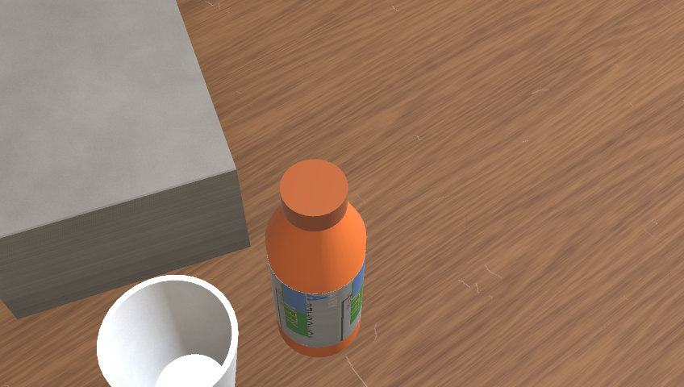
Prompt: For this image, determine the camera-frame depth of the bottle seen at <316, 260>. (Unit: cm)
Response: 35.9

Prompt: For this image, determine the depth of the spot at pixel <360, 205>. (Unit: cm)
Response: 50.3

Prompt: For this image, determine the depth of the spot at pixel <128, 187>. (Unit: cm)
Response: 40.7

